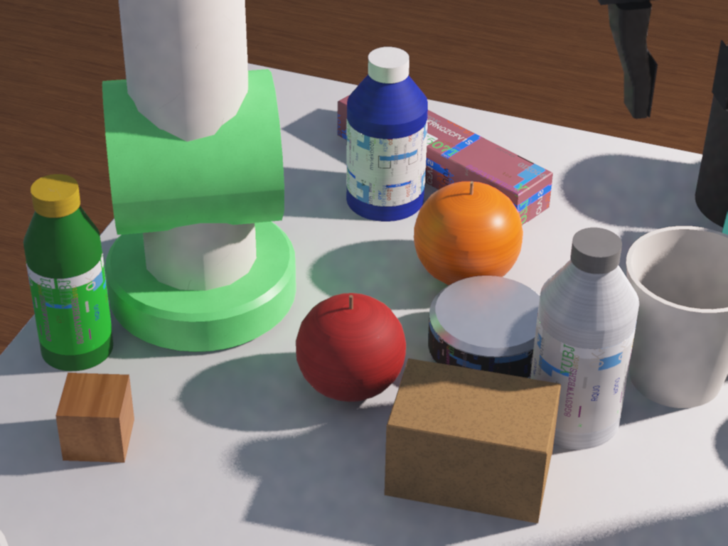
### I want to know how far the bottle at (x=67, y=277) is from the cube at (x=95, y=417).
10.0cm

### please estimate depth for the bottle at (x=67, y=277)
97.6cm

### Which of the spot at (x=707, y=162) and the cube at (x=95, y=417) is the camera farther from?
The spot at (x=707, y=162)

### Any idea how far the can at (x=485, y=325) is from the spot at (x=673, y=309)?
13.5cm

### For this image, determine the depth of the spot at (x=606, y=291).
90.8cm

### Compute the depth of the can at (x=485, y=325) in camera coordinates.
101.5cm

